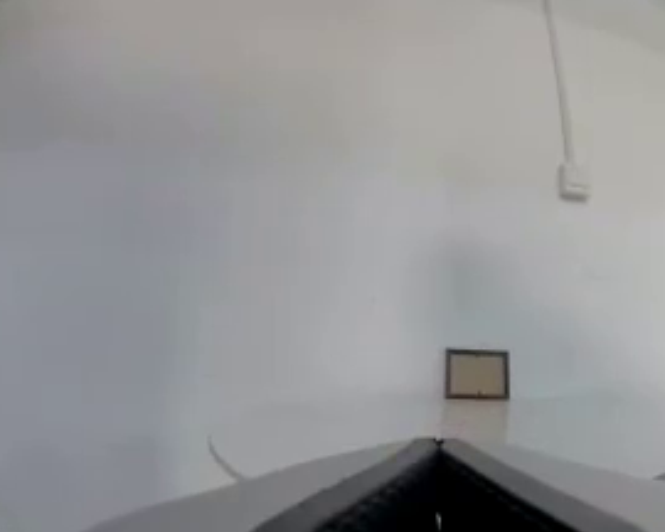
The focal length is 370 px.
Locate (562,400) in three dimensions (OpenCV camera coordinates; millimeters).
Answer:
(547, 341, 763)

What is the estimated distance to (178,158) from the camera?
40.47 inches

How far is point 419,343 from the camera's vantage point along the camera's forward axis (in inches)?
33.31

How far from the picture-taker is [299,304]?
2.943ft

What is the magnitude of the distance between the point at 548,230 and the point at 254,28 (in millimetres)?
1124

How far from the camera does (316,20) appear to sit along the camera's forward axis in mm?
1125

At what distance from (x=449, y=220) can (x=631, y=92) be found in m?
0.925

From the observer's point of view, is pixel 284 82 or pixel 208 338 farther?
pixel 284 82

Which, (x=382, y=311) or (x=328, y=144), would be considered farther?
(x=328, y=144)

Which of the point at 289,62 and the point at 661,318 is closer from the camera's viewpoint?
the point at 661,318

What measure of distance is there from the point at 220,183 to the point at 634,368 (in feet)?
4.032

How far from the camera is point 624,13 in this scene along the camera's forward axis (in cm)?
109.1

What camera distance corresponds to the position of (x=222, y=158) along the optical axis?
1014mm

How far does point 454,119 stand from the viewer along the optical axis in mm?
990

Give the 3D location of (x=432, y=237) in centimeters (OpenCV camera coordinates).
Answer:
(24.7, -7.2, 90.8)

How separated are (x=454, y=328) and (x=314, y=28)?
3.385ft

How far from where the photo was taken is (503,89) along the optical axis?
1.008 meters

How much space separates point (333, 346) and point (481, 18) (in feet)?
3.931

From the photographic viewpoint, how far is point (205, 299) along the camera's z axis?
0.923 m

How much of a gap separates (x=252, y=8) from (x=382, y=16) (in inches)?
17.71

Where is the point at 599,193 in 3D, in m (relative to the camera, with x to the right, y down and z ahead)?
(0.778, -0.222, 0.899)
